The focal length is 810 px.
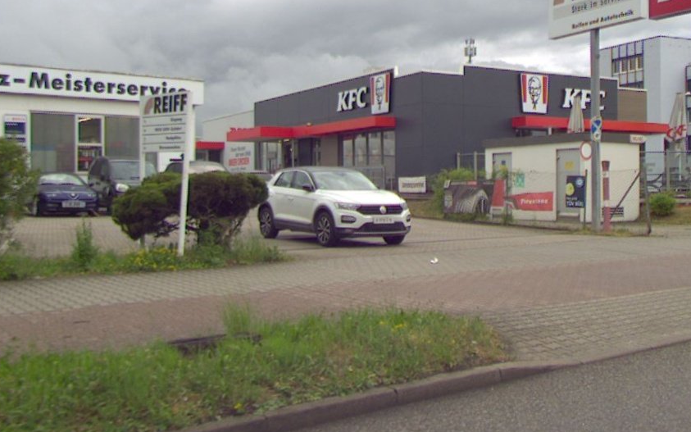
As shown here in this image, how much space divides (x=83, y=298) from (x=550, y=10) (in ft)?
50.4

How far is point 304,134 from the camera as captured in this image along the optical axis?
147ft

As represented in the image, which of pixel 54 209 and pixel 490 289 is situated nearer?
pixel 490 289

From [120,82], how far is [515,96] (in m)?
18.4

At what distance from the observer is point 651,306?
8880 mm

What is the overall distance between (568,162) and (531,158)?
5.54ft

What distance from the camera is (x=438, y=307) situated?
8.46 m

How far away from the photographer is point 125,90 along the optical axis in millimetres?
28517

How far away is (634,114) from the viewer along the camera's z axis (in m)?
41.8

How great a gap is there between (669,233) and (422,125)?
17.3m

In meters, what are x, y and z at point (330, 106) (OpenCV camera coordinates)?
(-0.73, -5.53, 42.67)

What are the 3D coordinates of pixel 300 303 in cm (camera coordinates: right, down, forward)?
(-46, 88, 860)

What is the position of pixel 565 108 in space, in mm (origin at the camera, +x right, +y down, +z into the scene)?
(10865, -5084, 39478)

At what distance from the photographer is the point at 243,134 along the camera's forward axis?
150 feet

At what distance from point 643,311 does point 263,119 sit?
1705 inches

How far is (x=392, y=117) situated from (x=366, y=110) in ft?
8.98

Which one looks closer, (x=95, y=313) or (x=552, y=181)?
(x=95, y=313)

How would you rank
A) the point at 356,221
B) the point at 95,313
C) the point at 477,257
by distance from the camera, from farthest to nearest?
1. the point at 356,221
2. the point at 477,257
3. the point at 95,313

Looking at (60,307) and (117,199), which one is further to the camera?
(117,199)

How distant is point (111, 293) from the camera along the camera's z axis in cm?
916

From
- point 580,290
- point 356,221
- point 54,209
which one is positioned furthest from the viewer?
point 54,209

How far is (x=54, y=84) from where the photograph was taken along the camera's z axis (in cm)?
2712

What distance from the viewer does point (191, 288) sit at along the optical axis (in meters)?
9.66
